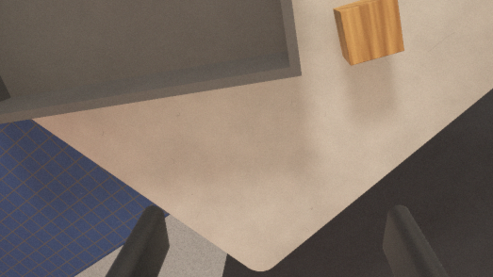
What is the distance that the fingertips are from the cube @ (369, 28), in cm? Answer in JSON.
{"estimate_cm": 14.0}
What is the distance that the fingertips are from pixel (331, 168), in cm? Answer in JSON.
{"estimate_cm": 16.7}
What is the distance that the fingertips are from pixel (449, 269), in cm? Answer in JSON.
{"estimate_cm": 44.4}
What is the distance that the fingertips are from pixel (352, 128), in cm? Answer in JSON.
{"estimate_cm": 16.2}
